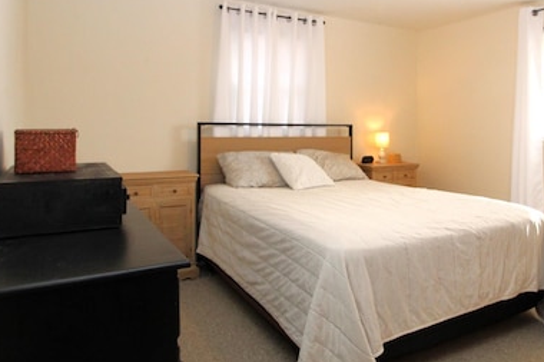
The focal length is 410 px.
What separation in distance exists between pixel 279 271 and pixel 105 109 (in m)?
2.13

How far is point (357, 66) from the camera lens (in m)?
4.39

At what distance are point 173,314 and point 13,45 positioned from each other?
1.93 meters

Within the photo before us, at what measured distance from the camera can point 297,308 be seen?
201 cm

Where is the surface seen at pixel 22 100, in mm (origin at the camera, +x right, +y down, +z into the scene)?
(-1612, -540, 2895)

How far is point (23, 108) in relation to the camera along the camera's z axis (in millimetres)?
3025

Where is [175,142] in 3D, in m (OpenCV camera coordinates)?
(-0.82, -0.35, 3.71)

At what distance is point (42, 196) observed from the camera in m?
1.39

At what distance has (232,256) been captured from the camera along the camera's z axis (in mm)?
2818

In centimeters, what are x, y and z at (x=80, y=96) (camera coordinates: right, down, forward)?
(-146, -67, 337)

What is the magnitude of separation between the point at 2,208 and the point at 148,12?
260 cm

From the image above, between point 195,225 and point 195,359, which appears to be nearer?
point 195,359

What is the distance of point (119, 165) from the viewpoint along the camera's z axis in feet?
11.6

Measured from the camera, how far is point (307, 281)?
6.34ft

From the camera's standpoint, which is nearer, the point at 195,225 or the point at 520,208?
the point at 520,208

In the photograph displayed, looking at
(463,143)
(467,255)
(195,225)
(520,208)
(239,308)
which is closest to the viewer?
(467,255)

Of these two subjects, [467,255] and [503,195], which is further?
[503,195]

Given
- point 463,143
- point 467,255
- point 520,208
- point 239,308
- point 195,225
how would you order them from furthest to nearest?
1. point 463,143
2. point 195,225
3. point 239,308
4. point 520,208
5. point 467,255

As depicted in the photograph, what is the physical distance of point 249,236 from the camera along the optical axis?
2.55 metres

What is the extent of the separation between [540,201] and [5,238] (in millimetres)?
3743

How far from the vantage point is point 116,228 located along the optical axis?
146 centimetres

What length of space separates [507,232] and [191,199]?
90.0 inches

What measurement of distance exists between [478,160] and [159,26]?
3296 millimetres
